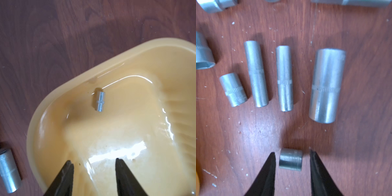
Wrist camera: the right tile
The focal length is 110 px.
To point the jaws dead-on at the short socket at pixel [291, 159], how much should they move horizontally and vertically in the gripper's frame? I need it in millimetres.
Left 4 millimeters, then down 1 millimeter
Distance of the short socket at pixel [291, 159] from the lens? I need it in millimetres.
95 millimeters
